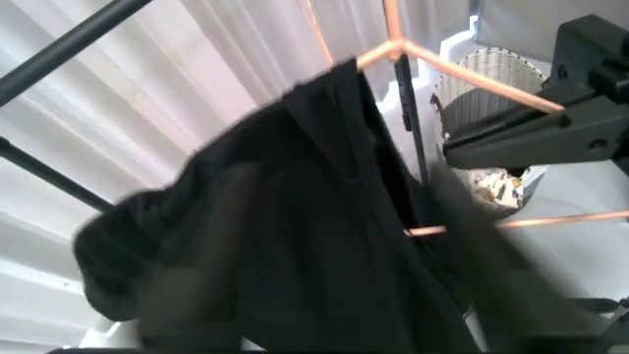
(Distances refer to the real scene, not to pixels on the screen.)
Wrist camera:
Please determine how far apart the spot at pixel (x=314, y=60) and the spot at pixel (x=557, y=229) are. 112.7 cm.
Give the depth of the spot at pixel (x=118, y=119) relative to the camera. 106.0 cm.
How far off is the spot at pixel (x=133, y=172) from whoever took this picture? 121.4 cm.
